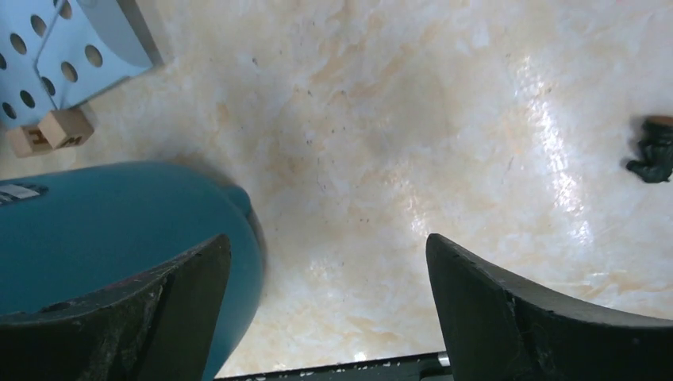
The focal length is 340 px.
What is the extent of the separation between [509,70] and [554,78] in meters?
0.029

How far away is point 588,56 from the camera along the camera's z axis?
0.724ft

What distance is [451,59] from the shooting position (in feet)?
0.806

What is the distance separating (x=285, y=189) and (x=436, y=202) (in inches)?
5.29

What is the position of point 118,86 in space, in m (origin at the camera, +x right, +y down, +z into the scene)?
(-0.221, -0.108, 0.344)

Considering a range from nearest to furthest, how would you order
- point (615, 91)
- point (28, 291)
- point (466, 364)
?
point (466, 364)
point (28, 291)
point (615, 91)

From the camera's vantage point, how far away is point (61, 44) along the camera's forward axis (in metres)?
0.318

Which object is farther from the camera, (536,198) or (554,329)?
(536,198)

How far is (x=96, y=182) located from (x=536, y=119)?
30.6cm

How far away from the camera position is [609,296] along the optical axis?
10.08 inches

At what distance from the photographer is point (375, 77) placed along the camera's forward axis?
0.871 ft

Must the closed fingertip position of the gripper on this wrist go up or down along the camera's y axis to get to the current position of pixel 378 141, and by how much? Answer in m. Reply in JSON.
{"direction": "up", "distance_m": 0.062}

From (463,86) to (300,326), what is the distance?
275 millimetres

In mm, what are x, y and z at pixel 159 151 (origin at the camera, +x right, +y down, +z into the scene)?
(-182, -43, 351)

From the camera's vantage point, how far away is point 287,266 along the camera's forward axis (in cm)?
34.1

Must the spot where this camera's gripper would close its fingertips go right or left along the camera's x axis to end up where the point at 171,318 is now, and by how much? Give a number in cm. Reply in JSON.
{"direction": "left", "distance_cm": 4.2}

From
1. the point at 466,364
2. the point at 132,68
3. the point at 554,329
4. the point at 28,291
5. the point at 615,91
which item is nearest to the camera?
the point at 554,329

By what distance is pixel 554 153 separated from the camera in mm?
242

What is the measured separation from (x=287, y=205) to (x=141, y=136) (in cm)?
17.4

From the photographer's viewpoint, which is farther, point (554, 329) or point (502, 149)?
point (502, 149)

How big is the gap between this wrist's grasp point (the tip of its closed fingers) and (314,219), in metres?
0.169

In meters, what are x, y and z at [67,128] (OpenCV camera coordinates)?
(-0.276, -0.066, 0.348)

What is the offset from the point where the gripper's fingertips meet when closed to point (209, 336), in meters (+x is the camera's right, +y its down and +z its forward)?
(-0.042, 0.031, -0.025)

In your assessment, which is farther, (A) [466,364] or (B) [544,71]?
(B) [544,71]

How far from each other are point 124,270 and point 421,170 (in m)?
0.214

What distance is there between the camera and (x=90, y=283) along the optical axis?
17.4cm

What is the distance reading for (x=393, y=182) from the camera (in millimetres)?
284
